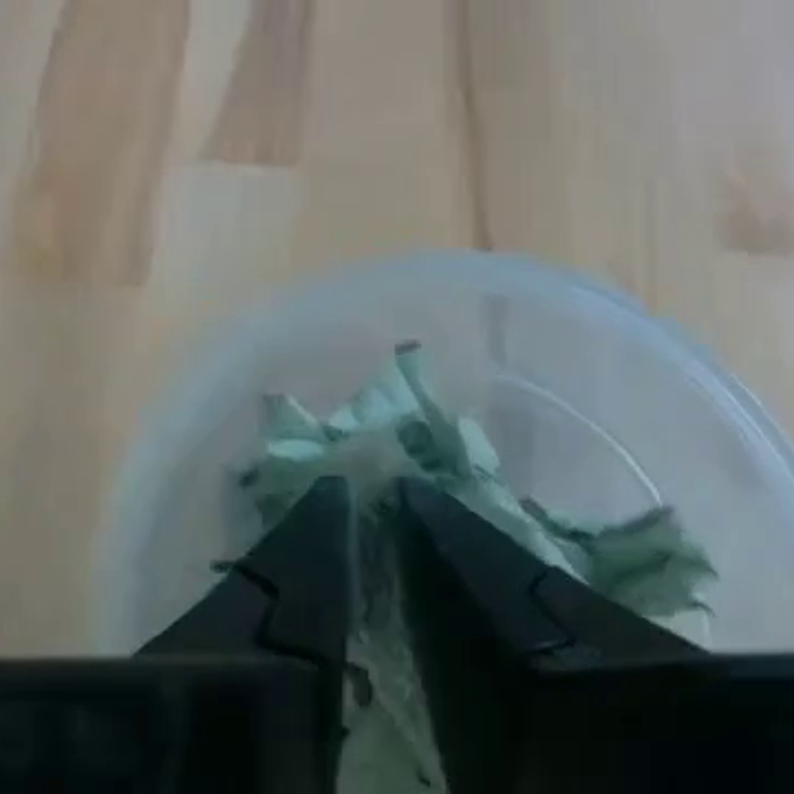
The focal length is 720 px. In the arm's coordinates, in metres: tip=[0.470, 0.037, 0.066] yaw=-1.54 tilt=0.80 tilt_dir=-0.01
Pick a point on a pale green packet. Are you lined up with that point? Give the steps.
Pale green packet: pixel (378, 649)
Going straight down, the gripper lands at: (350, 599)
Offset right in the picture ~ -0.002 m
Offset up in the picture ~ -0.019 m
Picture right, in the arm's axes = (cos(yaw), sin(yaw)) = (cos(-1.54), sin(-1.54)) = (0.031, -1.000)
Picture up, in the arm's axes = (-sin(yaw), cos(yaw)) = (1.000, 0.031)
Move = offset right * picture right + offset up * picture up = -0.002 * (0.031, -1.000) + (-0.019) * (1.000, 0.031) = (-0.019, 0.001) m
Target = tip + move = (0.470, 0.037) + (-0.019, 0.001) = (0.451, 0.038) m
Distance to move = sqrt((-0.019)**2 + 0.001**2) = 0.019 m
Lined up (within 0.02 m)? 0.019 < 0.02, so yes
